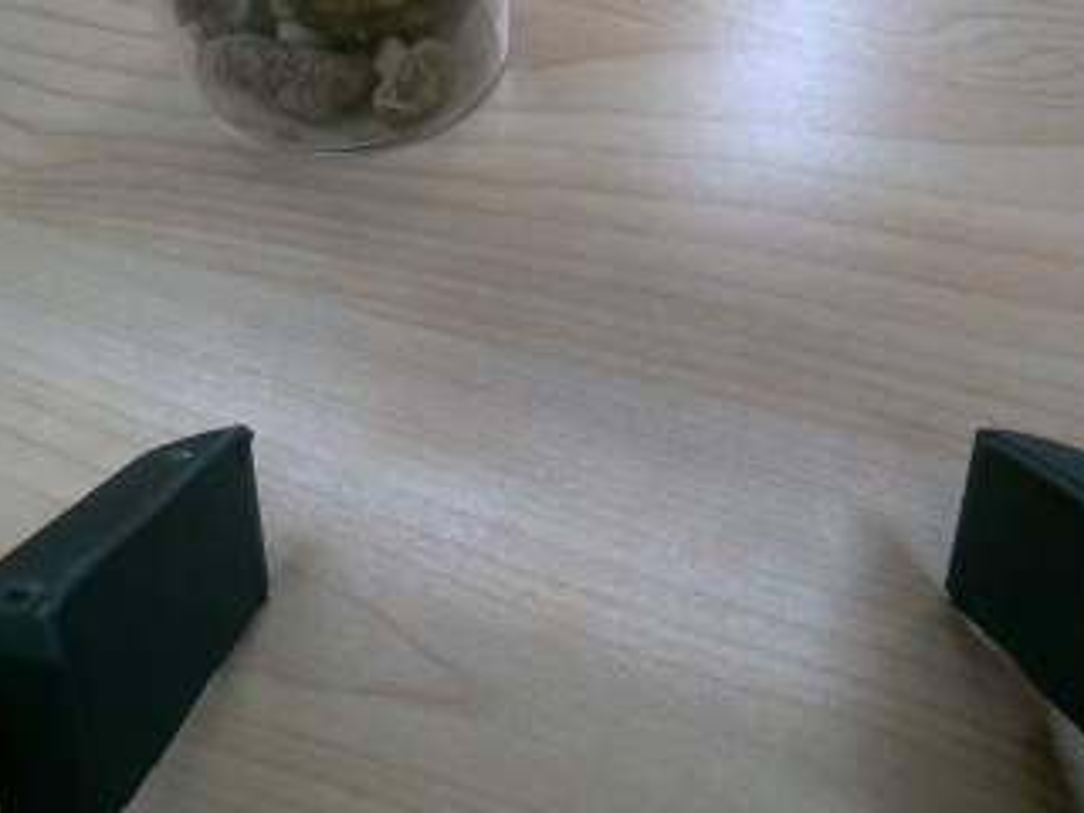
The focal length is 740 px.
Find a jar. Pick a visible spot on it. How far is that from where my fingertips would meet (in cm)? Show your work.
Where the fingertips would meet: pixel (602, 448), depth ~ 11.2 cm
Jar: pixel (323, 76), depth ~ 12.2 cm
Forward = object depth - fingertip depth = 12.2 - 11.2 = 1.0 cm
Right of the fingertips ~ -4.6 cm
Down from the fingertips ~ -6.1 cm
Distance = sqrt(forward**2 + right**2 + down**2) = sqrt(1.0**2 + (-4.6)**2 + (-6.1)**2) = 7.7 cm
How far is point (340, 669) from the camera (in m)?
0.092
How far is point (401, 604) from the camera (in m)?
0.096
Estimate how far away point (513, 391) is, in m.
0.111
